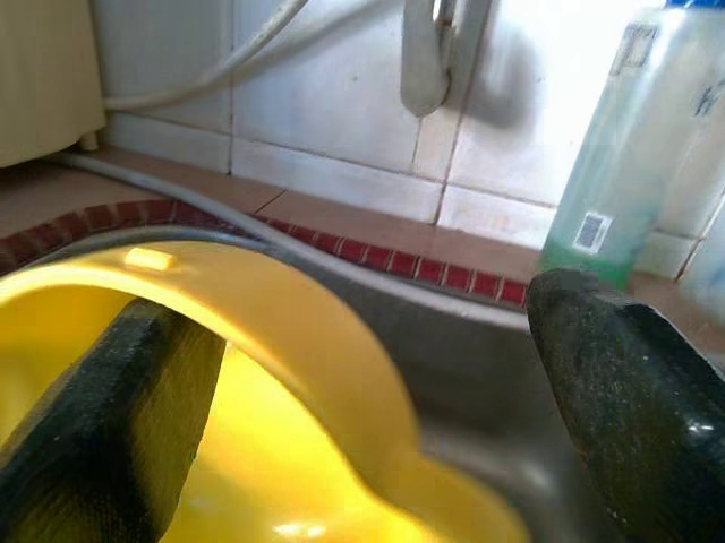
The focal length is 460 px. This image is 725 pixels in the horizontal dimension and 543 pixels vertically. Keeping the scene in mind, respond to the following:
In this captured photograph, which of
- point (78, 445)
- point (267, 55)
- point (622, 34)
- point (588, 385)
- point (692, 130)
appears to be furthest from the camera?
point (267, 55)

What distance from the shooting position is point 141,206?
34.7cm

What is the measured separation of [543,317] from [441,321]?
22.4 centimetres

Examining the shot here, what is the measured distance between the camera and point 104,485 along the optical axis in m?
0.055

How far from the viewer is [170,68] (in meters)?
0.389

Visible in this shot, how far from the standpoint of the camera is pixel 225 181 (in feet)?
1.332

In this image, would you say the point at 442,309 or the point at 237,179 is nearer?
the point at 442,309

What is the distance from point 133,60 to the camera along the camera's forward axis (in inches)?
15.53

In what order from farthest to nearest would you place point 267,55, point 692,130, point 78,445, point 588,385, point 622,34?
point 267,55 > point 622,34 > point 692,130 > point 588,385 > point 78,445

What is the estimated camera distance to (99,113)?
0.399 meters

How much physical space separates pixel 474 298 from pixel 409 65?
154 mm

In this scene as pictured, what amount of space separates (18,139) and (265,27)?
19.1cm

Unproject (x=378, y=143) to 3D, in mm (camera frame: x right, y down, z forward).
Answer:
(17, -99, 373)

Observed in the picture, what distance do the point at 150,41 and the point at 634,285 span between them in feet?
1.422

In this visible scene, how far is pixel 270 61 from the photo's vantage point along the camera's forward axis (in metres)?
0.365

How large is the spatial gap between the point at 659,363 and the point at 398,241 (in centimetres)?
29.2

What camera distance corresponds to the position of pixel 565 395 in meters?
0.081

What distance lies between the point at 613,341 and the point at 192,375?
0.065m

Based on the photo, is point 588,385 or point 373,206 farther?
point 373,206

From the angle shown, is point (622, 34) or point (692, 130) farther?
point (622, 34)

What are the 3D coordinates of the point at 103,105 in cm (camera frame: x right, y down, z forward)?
(-22.9, -14.4, 41.2)

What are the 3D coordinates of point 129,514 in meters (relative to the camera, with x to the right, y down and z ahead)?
(-0.030, 0.033, 0.060)

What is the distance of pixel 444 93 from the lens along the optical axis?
0.282 meters
